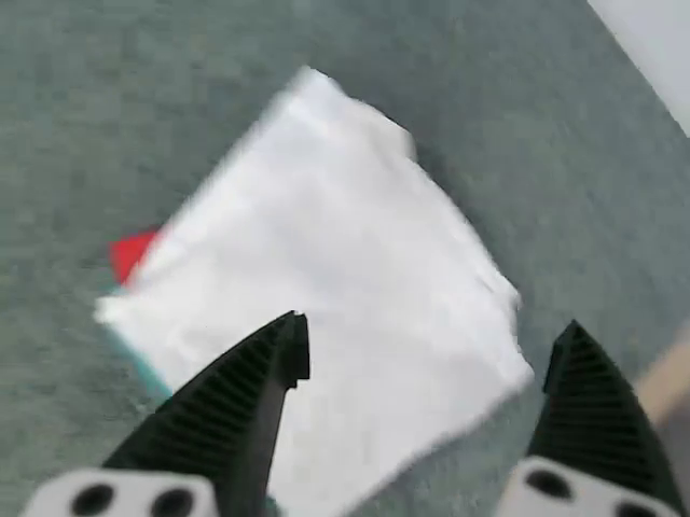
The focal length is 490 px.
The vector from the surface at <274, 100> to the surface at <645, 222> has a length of 25.0 cm.
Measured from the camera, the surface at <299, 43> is 31.8 cm away.
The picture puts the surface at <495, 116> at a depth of 31.8 cm.
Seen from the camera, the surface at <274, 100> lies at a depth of 30.9 cm.
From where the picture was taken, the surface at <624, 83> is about 33.1 cm away.
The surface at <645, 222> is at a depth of 31.7 cm.
